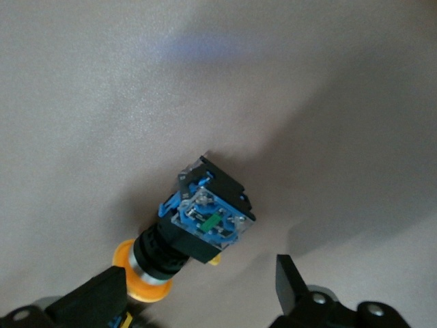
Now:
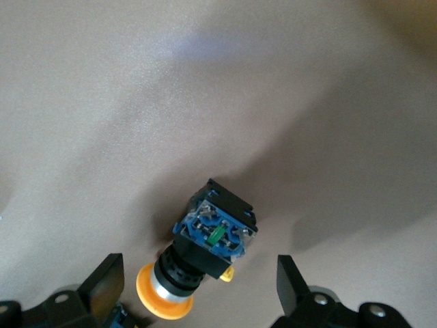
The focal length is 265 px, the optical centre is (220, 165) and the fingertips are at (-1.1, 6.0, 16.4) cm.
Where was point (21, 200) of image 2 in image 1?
out of view
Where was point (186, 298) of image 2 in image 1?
[165, 282]
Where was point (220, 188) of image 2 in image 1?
[214, 168]
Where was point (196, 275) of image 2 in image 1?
[179, 258]
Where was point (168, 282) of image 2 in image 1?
[148, 264]
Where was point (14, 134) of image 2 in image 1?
out of view
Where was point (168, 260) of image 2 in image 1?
[151, 244]
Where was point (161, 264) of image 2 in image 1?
[143, 246]
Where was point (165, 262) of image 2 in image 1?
[148, 244]
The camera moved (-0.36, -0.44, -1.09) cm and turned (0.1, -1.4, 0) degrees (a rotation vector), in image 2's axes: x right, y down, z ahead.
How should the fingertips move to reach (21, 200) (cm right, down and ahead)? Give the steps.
Match in image 1: out of view, so can't triangulate
Estimated depth ≈ 17.1 cm
Right of the camera ≈ -13.0 cm
Down from the camera ≈ 2.3 cm
Offset = (right, down, depth) - fingertips = (-13.0, 2.3, 17.1) - (-1.1, 6.0, 16.4) = (-11.9, -3.7, 0.7) cm
Between the fingers? no
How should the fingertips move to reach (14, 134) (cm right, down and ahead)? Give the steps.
Match in image 1: out of view, so can't triangulate
Estimated depth ≈ 15.7 cm
Right of the camera = (x - centre x) × depth / focal length = (14 - 220) × 15.7 / 265 = -12.2 cm
Down from the camera = (y - centre y) × depth / focal length = (134 - 165) × 15.7 / 265 = -1.8 cm
Offset = (right, down, depth) - fingertips = (-12.2, -1.8, 15.7) - (-1.1, 6.0, 16.4) = (-11.1, -7.8, -0.7) cm
Between the fingers? no
